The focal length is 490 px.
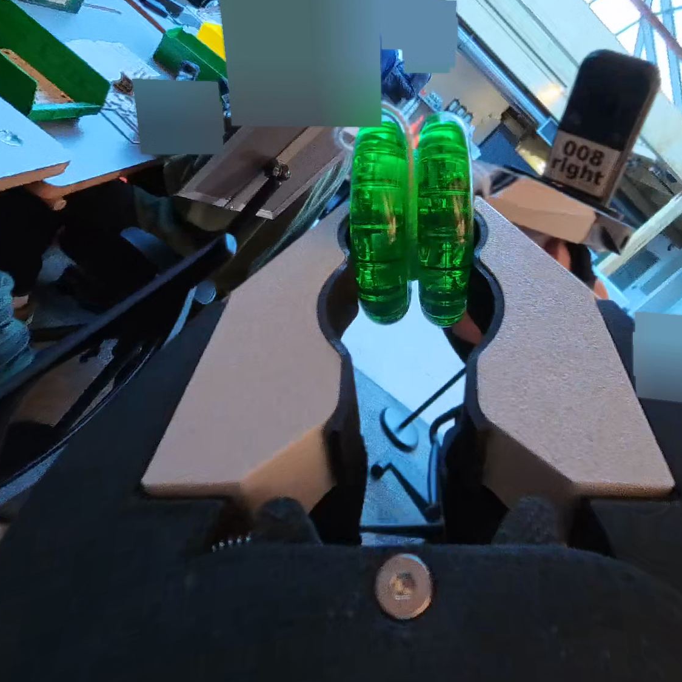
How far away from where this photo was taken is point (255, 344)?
90mm

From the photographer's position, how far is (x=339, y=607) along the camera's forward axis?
0.182ft

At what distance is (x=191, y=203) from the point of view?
115.0cm

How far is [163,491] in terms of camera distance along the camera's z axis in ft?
0.239

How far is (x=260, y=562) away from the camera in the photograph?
6.0 centimetres

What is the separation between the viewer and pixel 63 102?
103.4 centimetres

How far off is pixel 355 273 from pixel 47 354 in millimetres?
528

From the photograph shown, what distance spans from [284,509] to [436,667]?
2.5cm

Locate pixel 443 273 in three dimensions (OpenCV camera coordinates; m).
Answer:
(0.025, -0.017, 0.110)

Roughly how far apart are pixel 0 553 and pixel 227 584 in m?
0.029

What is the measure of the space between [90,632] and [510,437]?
0.051m

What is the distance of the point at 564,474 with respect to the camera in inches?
2.55

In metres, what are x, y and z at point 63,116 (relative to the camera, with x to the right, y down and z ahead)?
(-0.535, -0.456, 0.993)

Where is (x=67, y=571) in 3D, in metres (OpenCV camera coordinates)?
(-0.029, 0.024, 0.067)

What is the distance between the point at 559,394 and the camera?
0.074m

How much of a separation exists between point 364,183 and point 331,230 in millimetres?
15

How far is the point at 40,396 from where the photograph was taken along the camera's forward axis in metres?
1.497

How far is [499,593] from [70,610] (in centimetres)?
4.5
